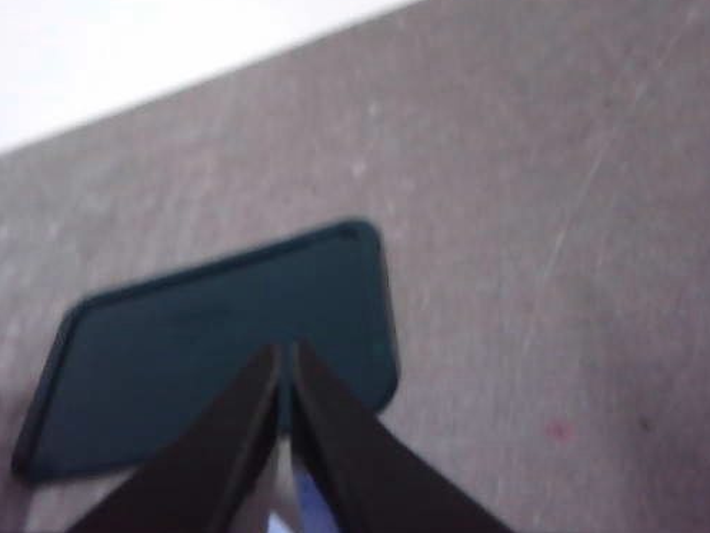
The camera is 0.311m above the table.
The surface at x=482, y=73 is 0.000m above the table.
